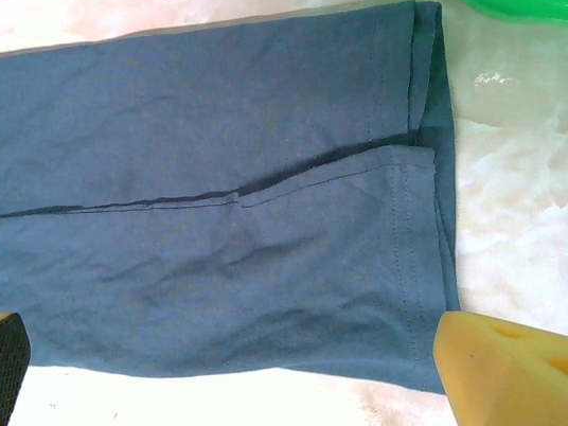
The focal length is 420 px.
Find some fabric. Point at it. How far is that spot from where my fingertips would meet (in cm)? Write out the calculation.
Where the fingertips would meet: pixel (231, 333), depth ~ 9.3 cm
Fabric: pixel (211, 200), depth ~ 24.2 cm
Forward = object depth - fingertip depth = 24.2 - 9.3 = 14.9 cm
Right of the fingertips ~ -1.1 cm
Down from the fingertips ~ -2.1 cm
Total distance = sqrt(forward**2 + right**2 + down**2) = sqrt(14.9**2 + (-1.1)**2 + (-2.1)**2) = 15.1 cm
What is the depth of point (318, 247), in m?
0.221
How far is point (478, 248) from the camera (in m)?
0.198
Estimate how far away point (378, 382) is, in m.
0.209
